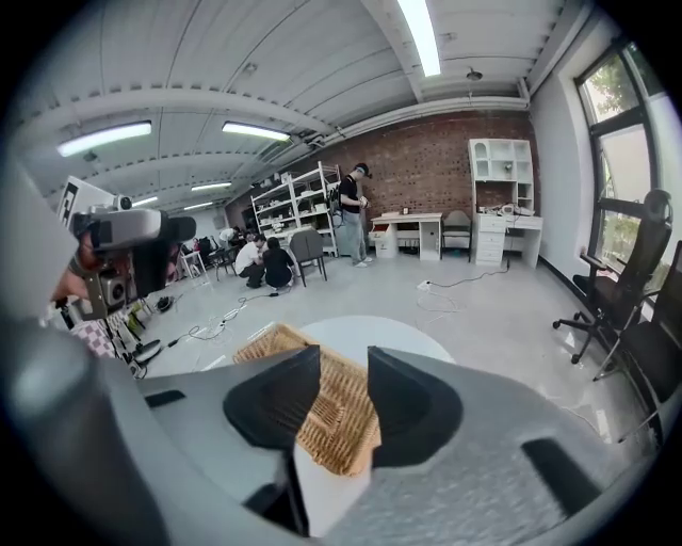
Need to know how much deeper the spot at (253, 171) is than the spot at (407, 160). In feet, please. 5.7
Estimate how far the spot at (221, 191) lies from the spot at (407, 160) in the physical scene. In feet, please. 20.1
Which is nearest the camera out of the spot at (221, 191) and the spot at (351, 159)? spot at (351, 159)
Now find how far the spot at (468, 208) is from the spot at (458, 177). In feet, please. 1.8
depth from camera for the spot at (337, 153)
In feet, please. 10.0
